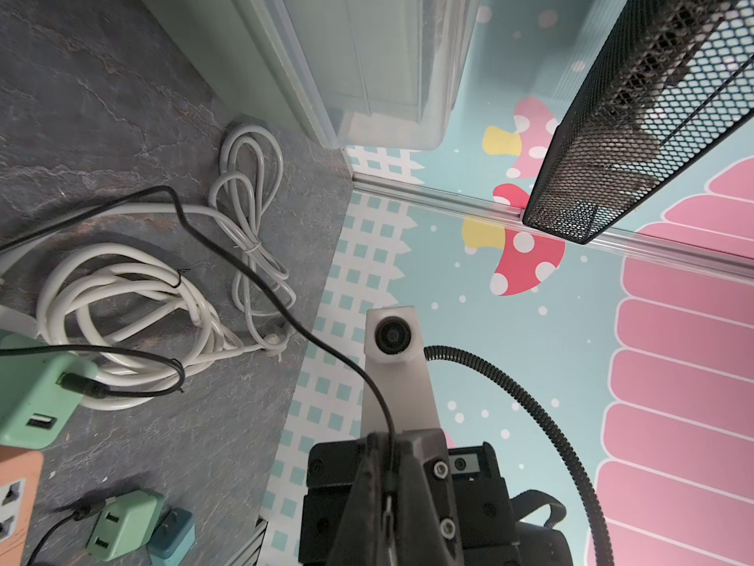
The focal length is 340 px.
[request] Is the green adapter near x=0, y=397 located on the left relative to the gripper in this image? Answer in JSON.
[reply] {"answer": true}
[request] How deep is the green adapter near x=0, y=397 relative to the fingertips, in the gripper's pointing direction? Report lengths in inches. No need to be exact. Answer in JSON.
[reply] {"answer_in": 2}
